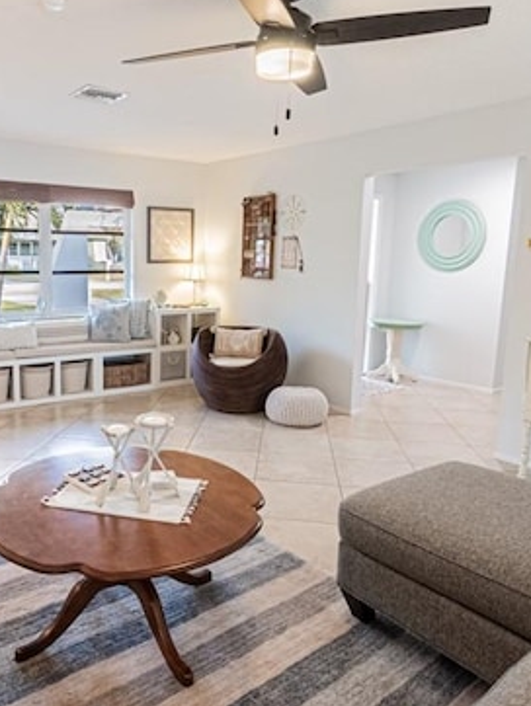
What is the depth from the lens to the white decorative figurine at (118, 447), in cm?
200.4
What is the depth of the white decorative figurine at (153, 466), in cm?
199.4
